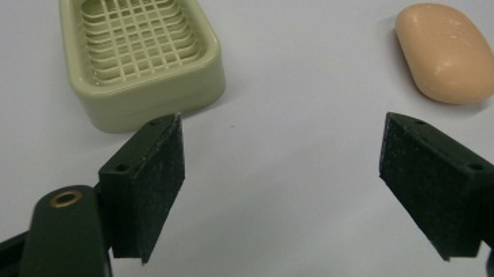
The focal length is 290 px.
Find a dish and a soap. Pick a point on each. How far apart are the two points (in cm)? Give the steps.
Dish: pixel (138, 45), depth: about 19.5 cm
Soap: pixel (447, 53), depth: about 18.6 cm
Gap in the image plane: about 20.1 cm
Depth gap = 19.5 - 18.6 = 0.9 cm
Total distance = sqrt(gap in the image plane^2 + depth gap^2) = sqrt(20.1^2 + 0.9^2) = 20.1 cm
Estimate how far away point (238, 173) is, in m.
0.16
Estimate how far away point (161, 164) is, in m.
0.08
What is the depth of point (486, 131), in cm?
18.0
